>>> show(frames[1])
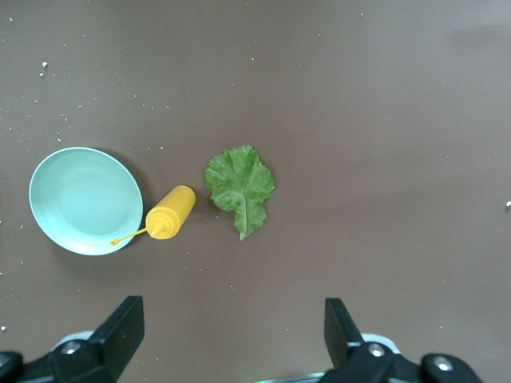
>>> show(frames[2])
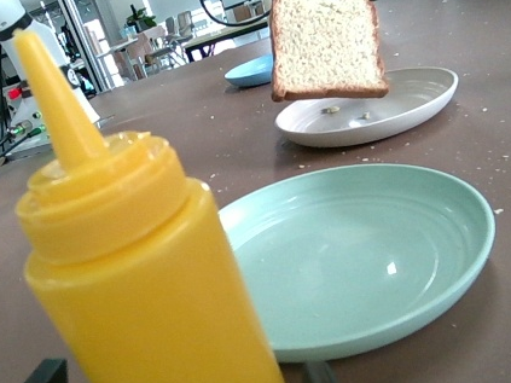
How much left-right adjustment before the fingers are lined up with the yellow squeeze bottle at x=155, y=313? Just about 3 mm left.
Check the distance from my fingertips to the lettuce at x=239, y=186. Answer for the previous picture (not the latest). Estimated at 391 mm.
